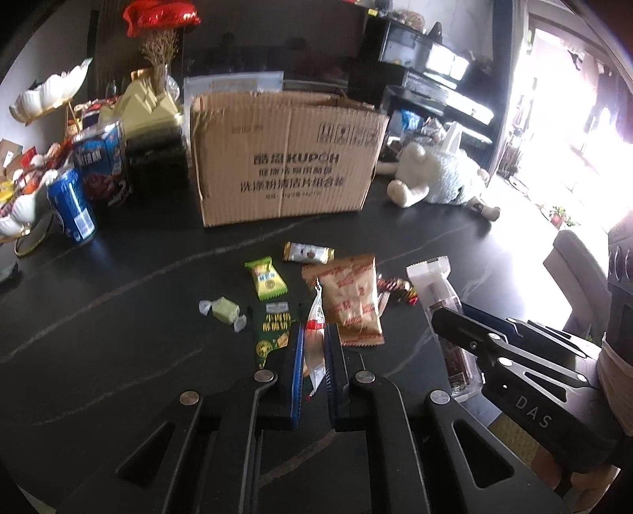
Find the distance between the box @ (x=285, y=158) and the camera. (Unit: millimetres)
about 247 millimetres
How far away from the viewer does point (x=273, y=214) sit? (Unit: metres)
about 0.305 metres
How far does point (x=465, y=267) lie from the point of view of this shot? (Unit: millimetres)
about 322 millimetres
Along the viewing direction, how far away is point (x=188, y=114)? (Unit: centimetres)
about 36.2 centimetres
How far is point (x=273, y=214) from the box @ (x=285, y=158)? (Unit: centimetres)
about 8.0 centimetres
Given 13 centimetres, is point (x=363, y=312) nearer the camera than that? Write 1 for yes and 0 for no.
0
